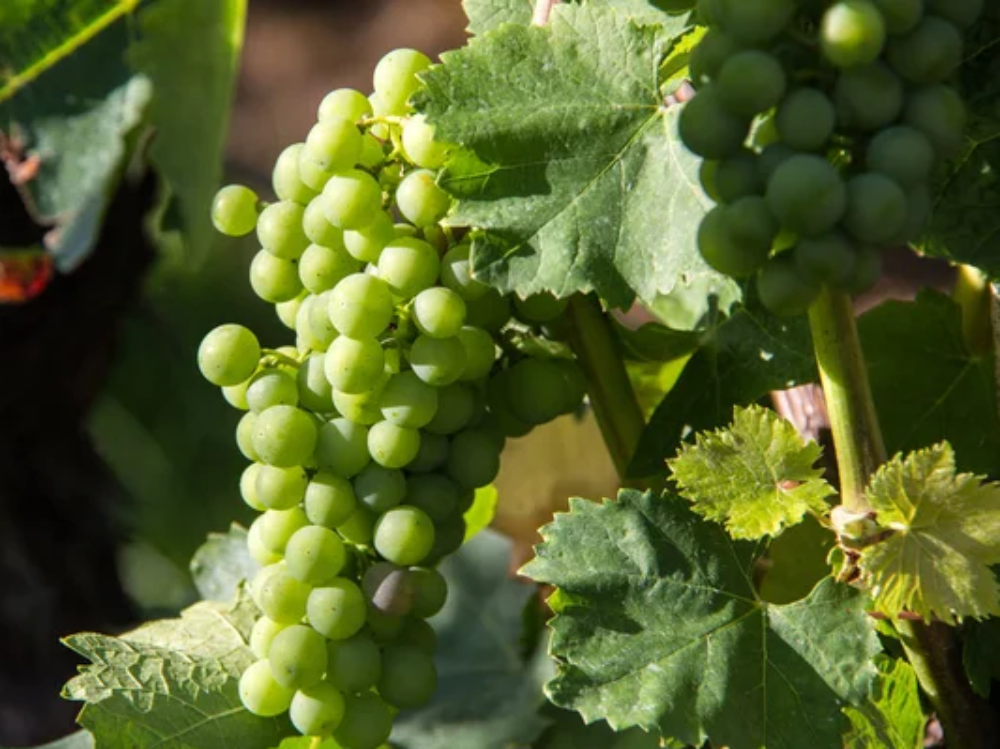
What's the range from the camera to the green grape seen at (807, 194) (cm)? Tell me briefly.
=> The estimated depth of the green grape seen at (807, 194) from the camera is 37cm.
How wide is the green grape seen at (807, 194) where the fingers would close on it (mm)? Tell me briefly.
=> To grasp the green grape seen at (807, 194), the gripper must open about 14mm.
